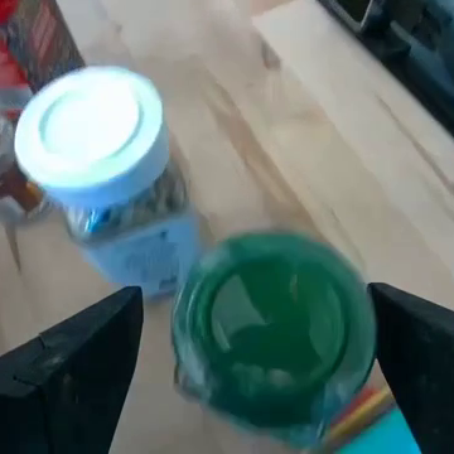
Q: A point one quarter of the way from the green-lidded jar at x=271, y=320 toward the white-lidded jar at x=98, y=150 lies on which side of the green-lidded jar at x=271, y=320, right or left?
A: left
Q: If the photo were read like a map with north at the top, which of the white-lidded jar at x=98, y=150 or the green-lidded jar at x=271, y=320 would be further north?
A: the white-lidded jar
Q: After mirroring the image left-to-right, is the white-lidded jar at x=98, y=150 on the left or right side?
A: right
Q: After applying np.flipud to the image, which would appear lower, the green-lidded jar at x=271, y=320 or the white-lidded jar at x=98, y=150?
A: the white-lidded jar
